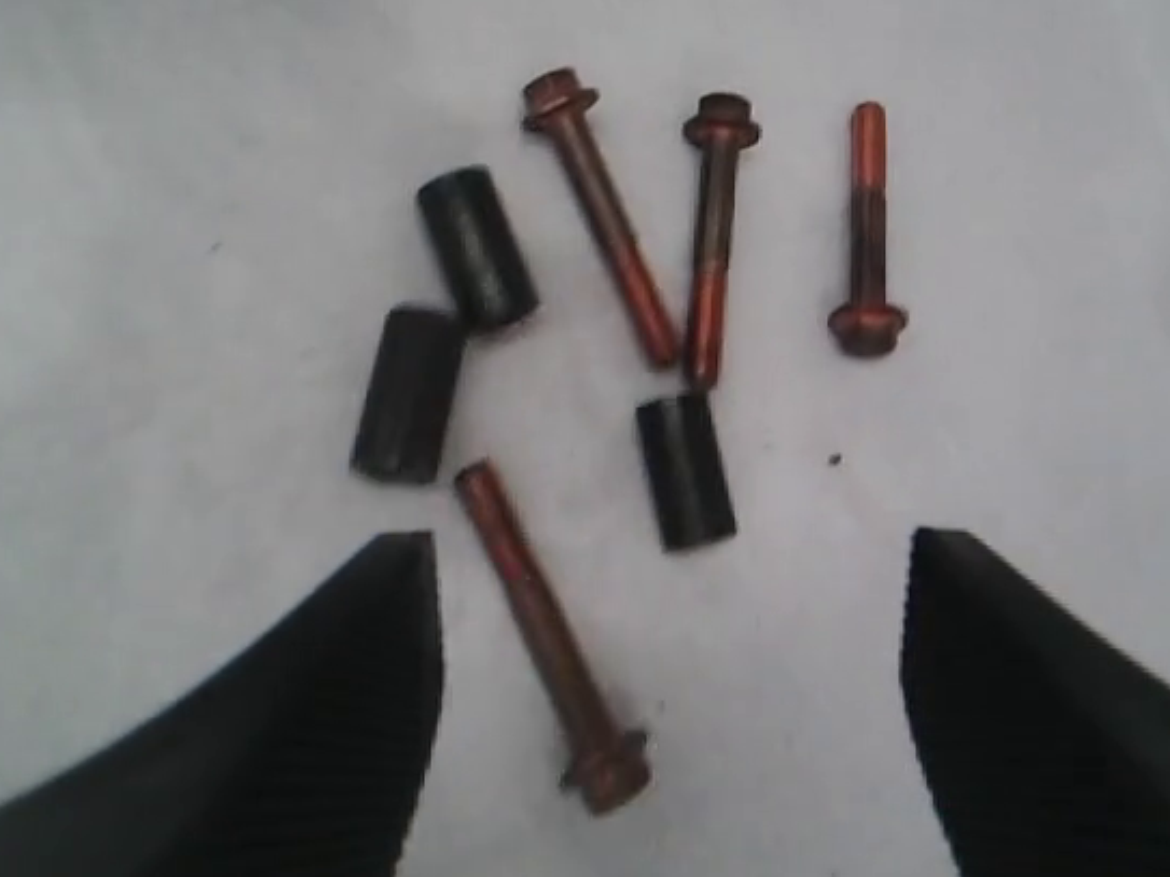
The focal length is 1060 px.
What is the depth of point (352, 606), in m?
0.10
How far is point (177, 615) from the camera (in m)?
0.19
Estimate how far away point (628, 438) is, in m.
0.23
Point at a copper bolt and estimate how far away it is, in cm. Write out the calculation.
Pixel: (608, 770)
Opposite edges: (512, 505), (621, 805)
Apparent size = sqrt((621 - 512)^2 + (805 - 505)^2) = 319 px
True size: about 5.8 cm
Distance = focal length * true size / apparent size = 1060 * 5.8 / 319 = 19.3 cm
